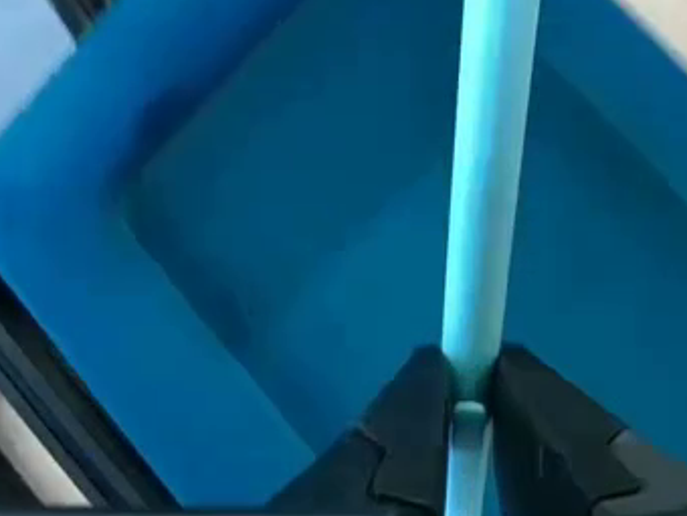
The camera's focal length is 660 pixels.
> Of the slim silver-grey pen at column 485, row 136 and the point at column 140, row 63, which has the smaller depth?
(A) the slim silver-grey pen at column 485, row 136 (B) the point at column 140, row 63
A
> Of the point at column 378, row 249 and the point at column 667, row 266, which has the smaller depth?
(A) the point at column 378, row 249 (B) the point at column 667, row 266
B
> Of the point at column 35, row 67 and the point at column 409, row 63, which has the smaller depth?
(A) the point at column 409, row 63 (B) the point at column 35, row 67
A
